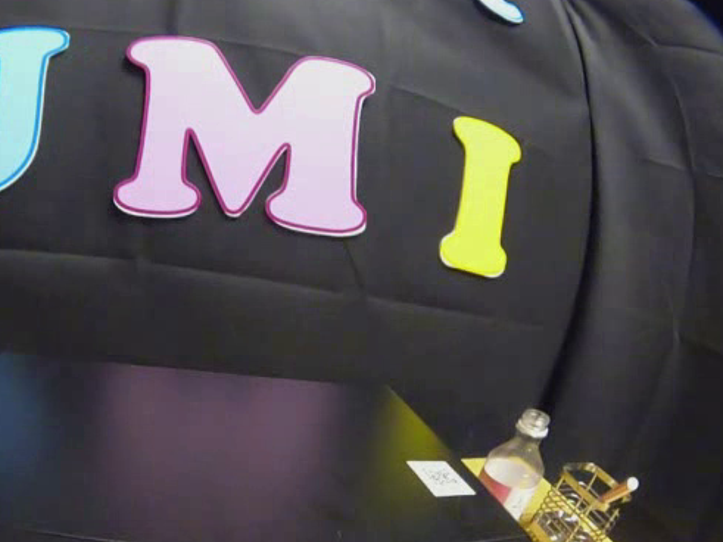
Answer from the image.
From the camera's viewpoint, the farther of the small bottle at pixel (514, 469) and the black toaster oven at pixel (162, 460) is the small bottle.
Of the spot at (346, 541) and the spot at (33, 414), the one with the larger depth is the spot at (33, 414).
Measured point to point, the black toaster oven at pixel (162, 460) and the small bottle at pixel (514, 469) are 336 mm apart.
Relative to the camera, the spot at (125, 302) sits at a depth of 597 mm.
